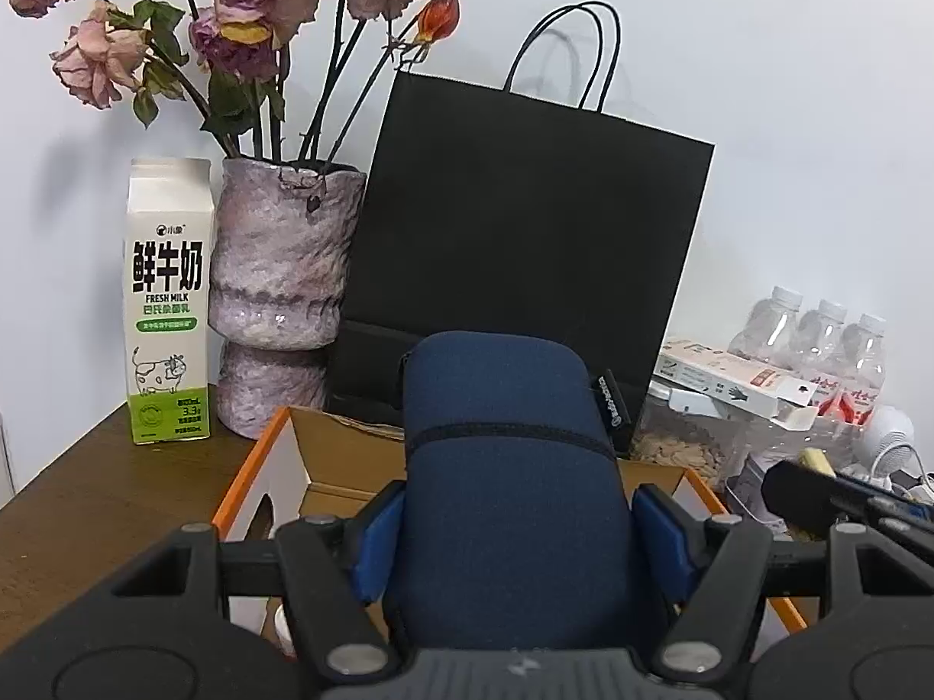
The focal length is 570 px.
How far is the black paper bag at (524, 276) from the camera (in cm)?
45.0
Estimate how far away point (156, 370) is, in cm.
39.6
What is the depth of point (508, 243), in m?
0.433
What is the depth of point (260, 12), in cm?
28.0
